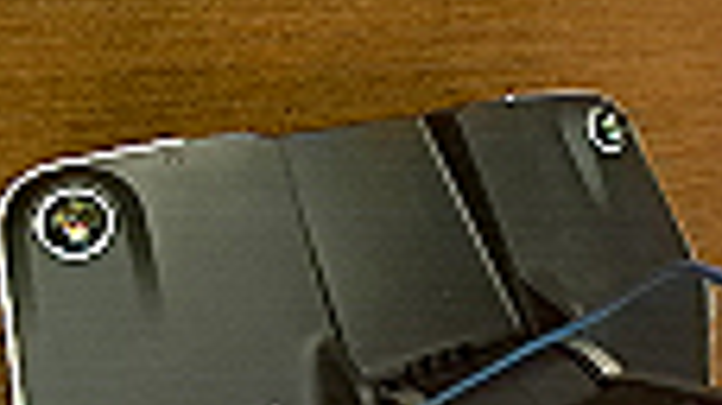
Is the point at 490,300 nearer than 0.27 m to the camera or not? No
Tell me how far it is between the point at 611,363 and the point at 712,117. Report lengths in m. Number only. 0.797
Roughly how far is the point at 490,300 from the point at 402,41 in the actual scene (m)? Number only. 0.442
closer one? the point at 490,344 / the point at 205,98 point at 490,344
